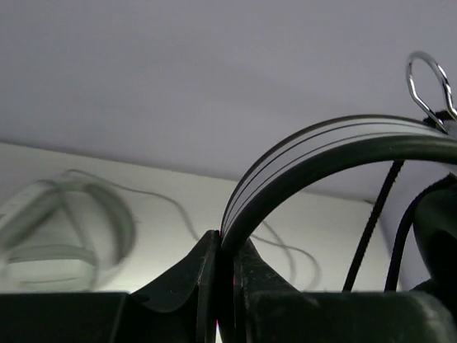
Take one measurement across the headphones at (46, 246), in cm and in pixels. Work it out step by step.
Actual size ≈ 20.5 cm
Edge pixels: (11, 279), (110, 188)
Apparent size = √((110 − 11)² + (279 − 188)²) = 134 px
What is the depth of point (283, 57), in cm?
48.7
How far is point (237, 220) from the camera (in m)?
0.111
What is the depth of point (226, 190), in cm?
73.9
